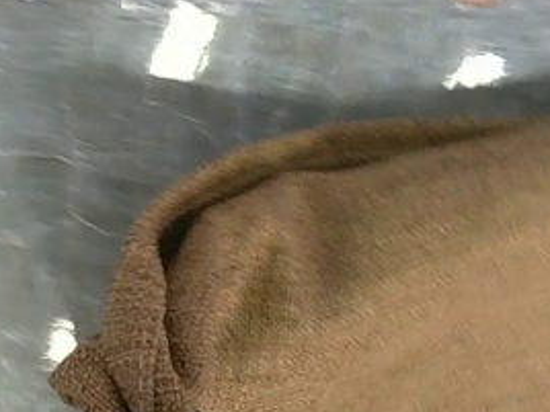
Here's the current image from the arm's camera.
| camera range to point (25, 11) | 15 cm. |
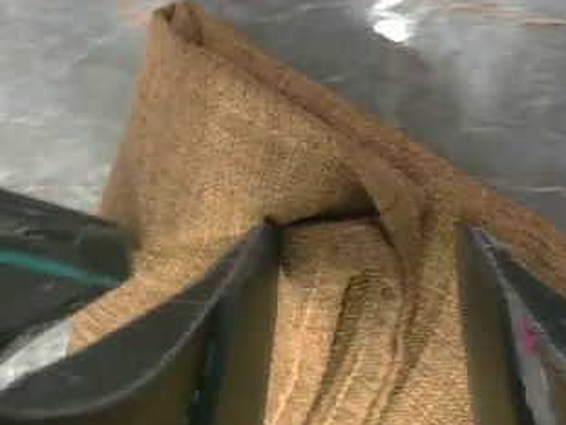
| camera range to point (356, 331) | 17 cm. |
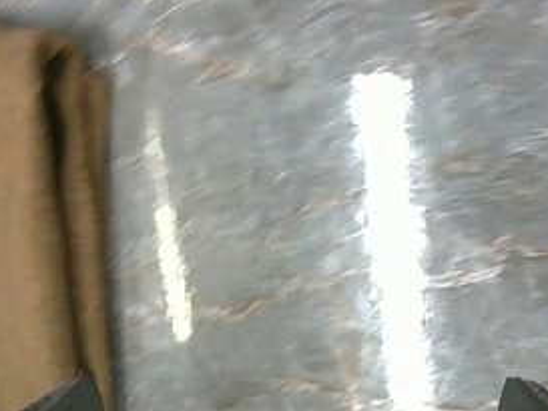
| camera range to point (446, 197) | 22 cm. |
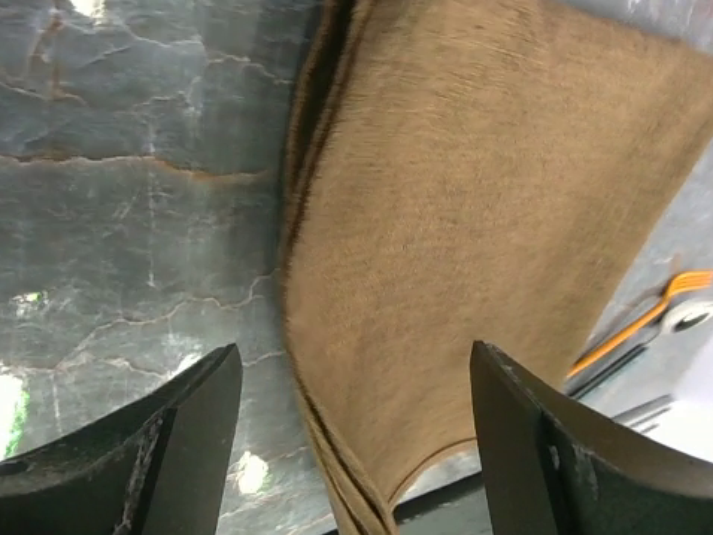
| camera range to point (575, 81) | 20 cm. |
